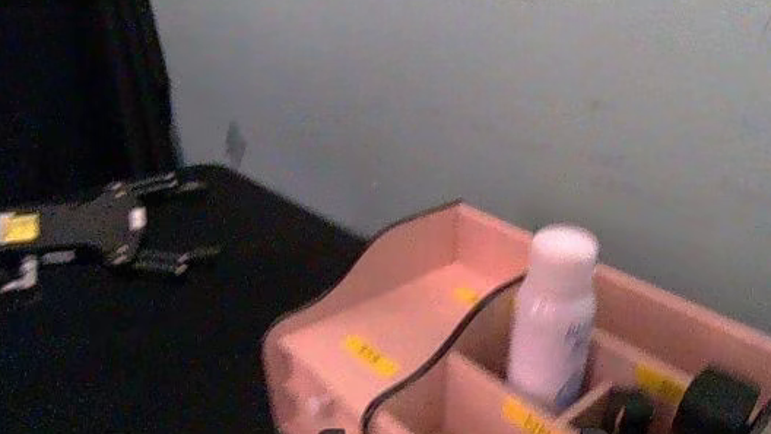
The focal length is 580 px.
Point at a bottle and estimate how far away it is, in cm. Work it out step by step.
Pixel: (554, 307)
Opposite edges: (514, 312), (593, 322)
Size in pixels = sqrt((593 - 514)^2 + (322 - 312)^2) = 80 px
Physical size: about 4.3 cm
Distance from the camera = focal length * physical size / size in pixels = 580 * 4.3 / 80 = 31.2 cm
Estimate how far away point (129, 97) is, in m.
0.964
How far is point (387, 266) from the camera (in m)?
0.450
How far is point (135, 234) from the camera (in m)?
0.436
